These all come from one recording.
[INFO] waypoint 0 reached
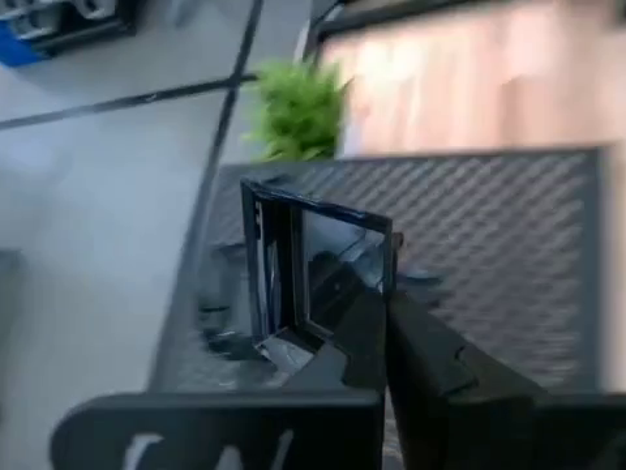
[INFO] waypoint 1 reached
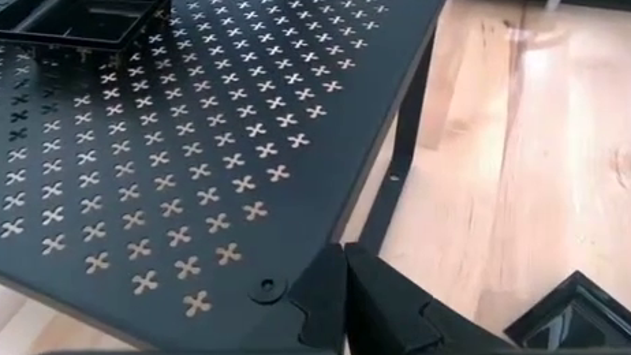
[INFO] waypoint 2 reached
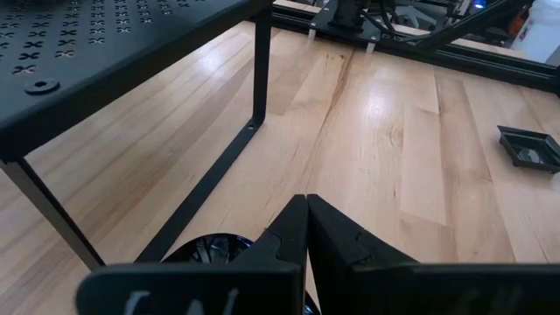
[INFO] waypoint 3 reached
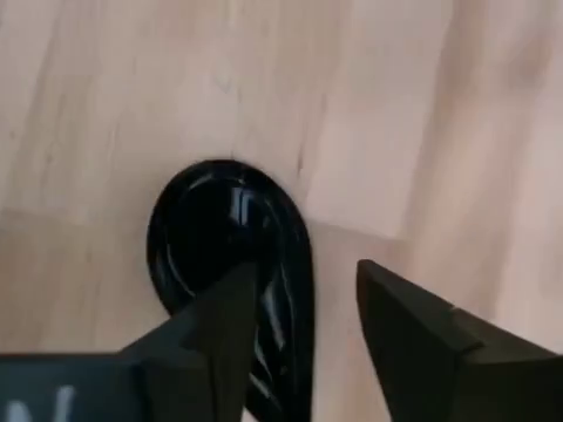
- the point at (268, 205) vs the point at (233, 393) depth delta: 0.040 m
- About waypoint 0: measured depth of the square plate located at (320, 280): 0.151 m
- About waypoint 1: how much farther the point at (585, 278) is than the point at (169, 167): 0.103 m
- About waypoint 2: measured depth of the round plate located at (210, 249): 0.178 m
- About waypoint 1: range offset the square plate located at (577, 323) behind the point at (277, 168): 0.094 m
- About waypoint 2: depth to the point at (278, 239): 0.069 m
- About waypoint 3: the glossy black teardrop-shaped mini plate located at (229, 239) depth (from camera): 0.111 m
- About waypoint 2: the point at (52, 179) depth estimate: 0.234 m
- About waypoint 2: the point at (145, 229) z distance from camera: 0.211 m
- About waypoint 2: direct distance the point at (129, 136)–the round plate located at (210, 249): 0.169 m
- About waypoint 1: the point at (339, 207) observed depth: 0.131 m
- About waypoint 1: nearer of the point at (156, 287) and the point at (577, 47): the point at (156, 287)
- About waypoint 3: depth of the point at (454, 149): 0.146 m
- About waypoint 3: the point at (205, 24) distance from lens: 0.121 m
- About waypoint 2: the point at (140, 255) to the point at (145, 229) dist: 0.021 m
